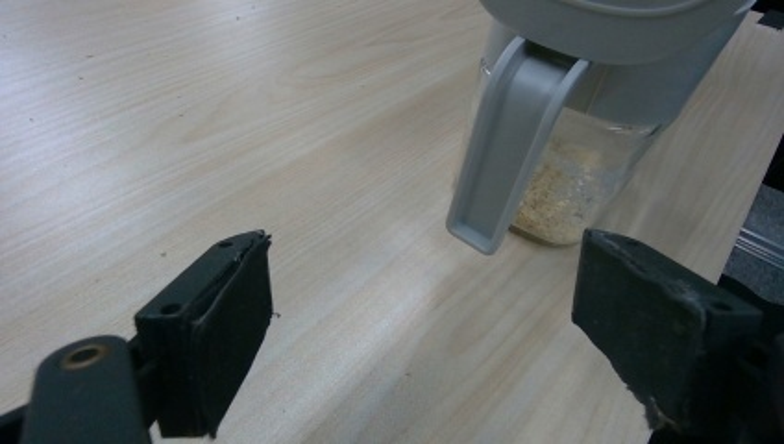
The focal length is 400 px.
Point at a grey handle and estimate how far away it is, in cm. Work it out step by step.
Position in the image: (535, 78)
Endpoints: (473, 126), (538, 158)
Size in the image = √((538 - 473)² + (158 - 126)²) = 72 px
Physical size ≈ 2.2 cm
Distance = focal length · physical size / size in the image = 400 · 2.2 / 72 = 12.2 cm
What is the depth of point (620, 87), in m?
0.123
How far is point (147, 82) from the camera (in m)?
0.247
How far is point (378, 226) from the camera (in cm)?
18.3
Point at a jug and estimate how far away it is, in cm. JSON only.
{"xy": [537, 152], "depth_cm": 12.1}
